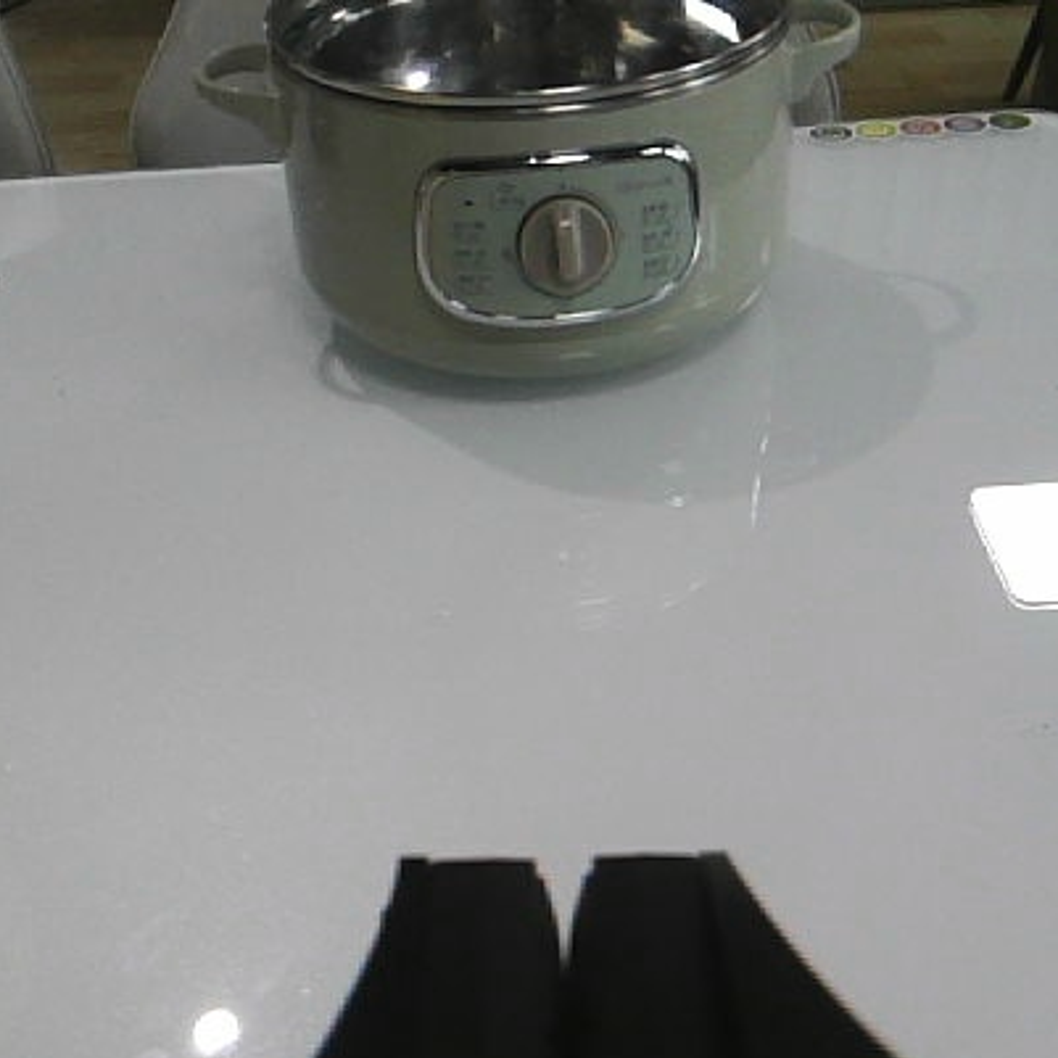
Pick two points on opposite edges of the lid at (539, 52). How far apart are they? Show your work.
Actual span ~ 20.6 cm
Endpoints: (273, 52), (755, 52)
Span in pixels = 755 - 273 = 482 px
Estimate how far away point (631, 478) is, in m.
0.56
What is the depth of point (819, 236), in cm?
72.9
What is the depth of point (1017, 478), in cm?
55.2
